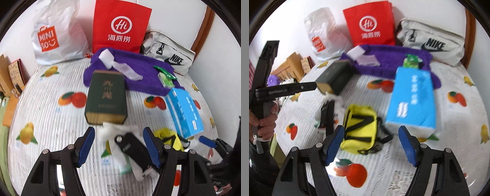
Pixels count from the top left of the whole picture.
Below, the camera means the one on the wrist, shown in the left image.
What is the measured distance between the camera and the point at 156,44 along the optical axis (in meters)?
0.356

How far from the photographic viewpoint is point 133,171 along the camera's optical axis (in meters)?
0.142

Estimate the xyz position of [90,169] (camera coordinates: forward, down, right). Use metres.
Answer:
(0.147, 0.130, -0.057)

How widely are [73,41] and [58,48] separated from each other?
0.060m

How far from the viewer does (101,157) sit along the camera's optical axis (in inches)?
6.56

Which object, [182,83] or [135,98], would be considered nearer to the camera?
[135,98]

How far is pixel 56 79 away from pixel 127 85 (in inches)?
9.52

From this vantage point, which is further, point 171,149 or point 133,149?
point 133,149

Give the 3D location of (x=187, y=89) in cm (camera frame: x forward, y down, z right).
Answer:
(37.9, -8.0, 35.2)

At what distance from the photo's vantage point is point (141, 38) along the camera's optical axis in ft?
1.092

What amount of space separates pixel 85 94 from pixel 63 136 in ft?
0.415

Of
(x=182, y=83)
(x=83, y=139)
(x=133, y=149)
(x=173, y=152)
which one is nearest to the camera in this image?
(x=173, y=152)

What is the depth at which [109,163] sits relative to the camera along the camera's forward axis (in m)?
0.162

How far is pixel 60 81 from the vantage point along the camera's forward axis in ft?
0.830

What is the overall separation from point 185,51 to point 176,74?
0.153 m

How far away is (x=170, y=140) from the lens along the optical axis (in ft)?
0.621

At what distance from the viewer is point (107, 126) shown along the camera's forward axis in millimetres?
194
